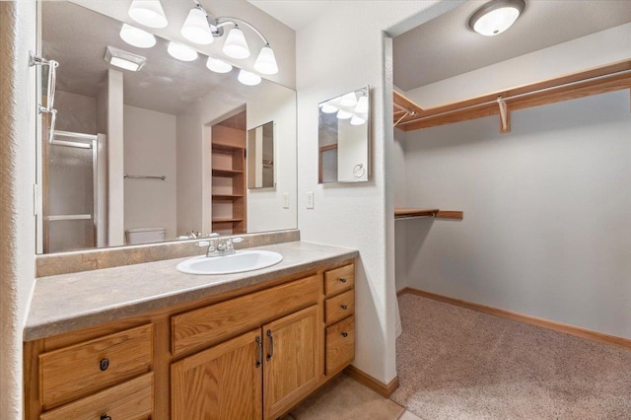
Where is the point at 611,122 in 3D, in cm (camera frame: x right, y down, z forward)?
(223, -66, 198)

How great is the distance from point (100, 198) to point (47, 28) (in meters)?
0.75

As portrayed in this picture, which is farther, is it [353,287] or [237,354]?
[353,287]

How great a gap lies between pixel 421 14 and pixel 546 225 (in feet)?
6.75

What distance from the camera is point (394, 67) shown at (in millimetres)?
2564

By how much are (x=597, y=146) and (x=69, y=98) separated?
3392 mm

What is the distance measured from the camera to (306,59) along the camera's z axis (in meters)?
1.97

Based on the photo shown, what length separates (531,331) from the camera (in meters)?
2.21

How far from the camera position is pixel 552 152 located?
2.22 metres

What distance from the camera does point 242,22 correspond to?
165 centimetres

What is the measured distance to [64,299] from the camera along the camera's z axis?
0.83 metres

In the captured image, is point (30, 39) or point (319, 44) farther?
point (319, 44)

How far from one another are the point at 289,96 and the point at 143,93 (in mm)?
986

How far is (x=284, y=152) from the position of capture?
80.4 inches

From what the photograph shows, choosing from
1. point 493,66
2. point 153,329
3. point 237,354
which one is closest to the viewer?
point 153,329

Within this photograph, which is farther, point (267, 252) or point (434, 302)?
point (434, 302)

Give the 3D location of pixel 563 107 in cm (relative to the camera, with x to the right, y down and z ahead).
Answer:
(204, -84, 216)

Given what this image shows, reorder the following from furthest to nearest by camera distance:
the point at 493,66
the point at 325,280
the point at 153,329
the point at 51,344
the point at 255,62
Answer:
the point at 493,66 → the point at 255,62 → the point at 325,280 → the point at 153,329 → the point at 51,344

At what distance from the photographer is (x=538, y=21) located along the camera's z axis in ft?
6.12

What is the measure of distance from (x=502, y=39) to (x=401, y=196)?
1.66 meters

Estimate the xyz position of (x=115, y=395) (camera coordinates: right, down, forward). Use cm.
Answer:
(-60, 56, 79)

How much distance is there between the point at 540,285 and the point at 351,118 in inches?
88.2

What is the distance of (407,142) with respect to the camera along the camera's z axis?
10.3 feet
